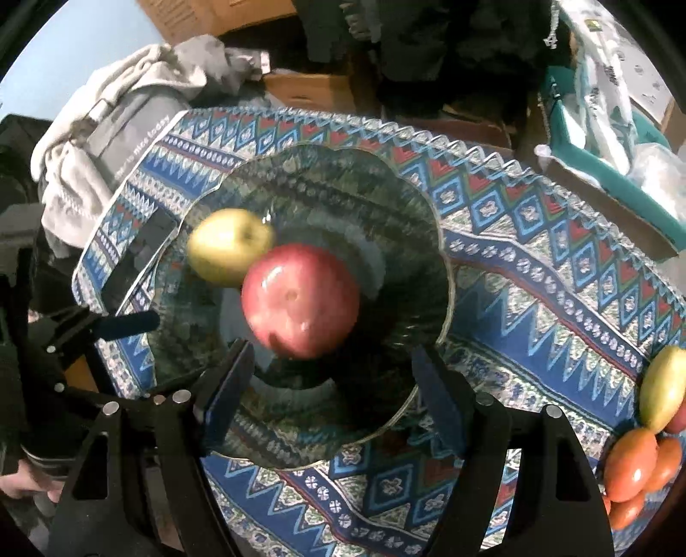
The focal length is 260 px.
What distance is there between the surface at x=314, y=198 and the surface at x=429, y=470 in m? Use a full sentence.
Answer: Measured point to point, the surface at x=314, y=198 and the surface at x=429, y=470 are 0.22 m apart.
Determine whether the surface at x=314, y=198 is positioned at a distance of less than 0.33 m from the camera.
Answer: yes
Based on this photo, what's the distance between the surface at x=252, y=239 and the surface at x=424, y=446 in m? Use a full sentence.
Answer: The surface at x=252, y=239 and the surface at x=424, y=446 are 0.18 m apart.
